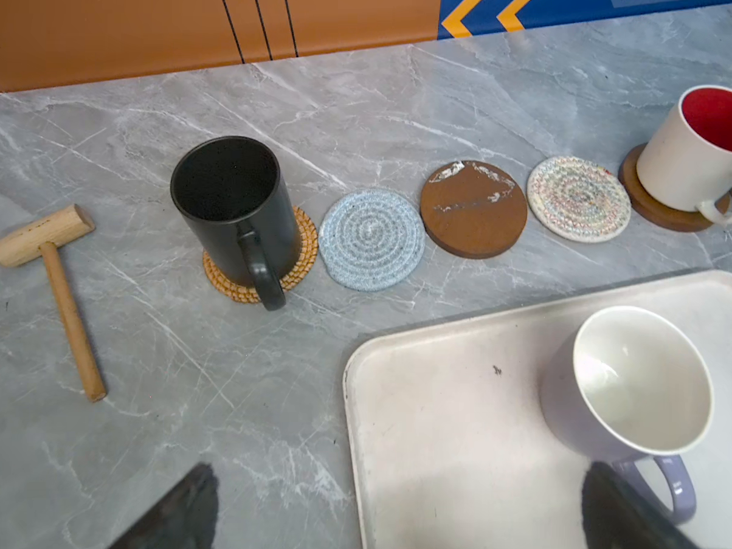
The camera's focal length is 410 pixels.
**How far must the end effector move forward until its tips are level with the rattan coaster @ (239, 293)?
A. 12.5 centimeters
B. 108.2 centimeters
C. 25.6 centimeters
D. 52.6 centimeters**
C. 25.6 centimeters

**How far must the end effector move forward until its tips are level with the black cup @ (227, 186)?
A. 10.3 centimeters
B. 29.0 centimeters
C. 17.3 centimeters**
B. 29.0 centimeters

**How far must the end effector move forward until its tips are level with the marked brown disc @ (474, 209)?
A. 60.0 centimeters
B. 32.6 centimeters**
B. 32.6 centimeters

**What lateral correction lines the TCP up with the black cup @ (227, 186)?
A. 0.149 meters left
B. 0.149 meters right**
A. 0.149 meters left

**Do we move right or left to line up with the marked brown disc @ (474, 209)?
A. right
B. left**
A. right

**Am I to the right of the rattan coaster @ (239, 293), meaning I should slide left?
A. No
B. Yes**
B. Yes

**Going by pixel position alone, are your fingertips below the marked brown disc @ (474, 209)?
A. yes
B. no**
A. yes

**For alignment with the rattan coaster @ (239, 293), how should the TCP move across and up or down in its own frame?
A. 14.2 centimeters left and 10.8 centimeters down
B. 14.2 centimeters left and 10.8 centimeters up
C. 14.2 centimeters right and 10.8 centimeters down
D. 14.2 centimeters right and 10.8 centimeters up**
A. 14.2 centimeters left and 10.8 centimeters down

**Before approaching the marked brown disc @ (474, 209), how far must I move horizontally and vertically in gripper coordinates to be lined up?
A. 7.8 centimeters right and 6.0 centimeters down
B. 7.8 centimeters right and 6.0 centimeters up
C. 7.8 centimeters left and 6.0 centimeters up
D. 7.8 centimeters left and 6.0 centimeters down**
A. 7.8 centimeters right and 6.0 centimeters down

